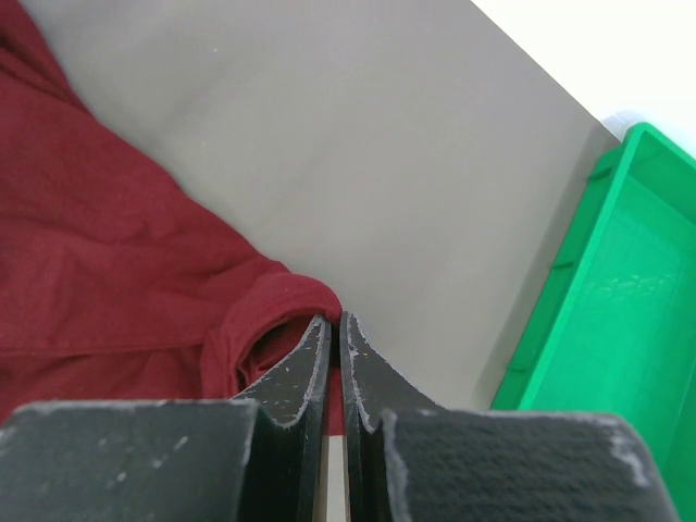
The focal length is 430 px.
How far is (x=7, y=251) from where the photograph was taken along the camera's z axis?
326 millimetres

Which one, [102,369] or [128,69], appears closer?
[102,369]

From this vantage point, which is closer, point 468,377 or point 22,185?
point 22,185

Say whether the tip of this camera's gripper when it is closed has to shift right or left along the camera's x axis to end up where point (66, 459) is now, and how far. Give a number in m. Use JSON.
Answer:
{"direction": "left", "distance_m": 0.017}

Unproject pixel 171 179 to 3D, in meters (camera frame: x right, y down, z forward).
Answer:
(-0.154, -0.074, 0.371)

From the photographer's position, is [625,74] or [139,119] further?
[625,74]

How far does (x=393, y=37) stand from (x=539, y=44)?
0.584 feet

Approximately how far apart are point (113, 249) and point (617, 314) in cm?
52.1

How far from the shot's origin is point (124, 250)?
348 mm

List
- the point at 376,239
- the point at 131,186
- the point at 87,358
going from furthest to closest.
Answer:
the point at 376,239 > the point at 131,186 > the point at 87,358

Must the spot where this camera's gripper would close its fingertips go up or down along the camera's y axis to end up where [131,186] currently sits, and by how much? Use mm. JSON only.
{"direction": "up", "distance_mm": 87}

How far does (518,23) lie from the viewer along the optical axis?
49.0 centimetres

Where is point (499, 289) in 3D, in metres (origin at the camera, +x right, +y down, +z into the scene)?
(0.160, 0.026, 0.448)

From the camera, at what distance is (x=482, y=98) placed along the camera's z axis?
482 millimetres

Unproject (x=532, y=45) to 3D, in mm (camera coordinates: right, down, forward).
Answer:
(219, -260, 500)

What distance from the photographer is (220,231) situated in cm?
37.7

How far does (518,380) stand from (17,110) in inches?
19.68

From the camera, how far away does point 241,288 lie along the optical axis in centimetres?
36.5

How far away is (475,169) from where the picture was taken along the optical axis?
0.46 metres

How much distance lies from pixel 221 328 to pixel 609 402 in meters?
0.42

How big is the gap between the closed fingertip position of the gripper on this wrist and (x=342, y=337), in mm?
32

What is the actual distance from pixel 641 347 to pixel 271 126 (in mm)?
474

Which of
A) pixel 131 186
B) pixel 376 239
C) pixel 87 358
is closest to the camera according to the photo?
pixel 87 358

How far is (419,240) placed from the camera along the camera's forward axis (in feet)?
1.42

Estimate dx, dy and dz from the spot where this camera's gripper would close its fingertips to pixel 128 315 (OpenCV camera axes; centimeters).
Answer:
(-17.1, 2.1, 18.9)

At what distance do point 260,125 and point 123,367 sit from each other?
0.805ft

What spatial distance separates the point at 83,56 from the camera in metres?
0.38
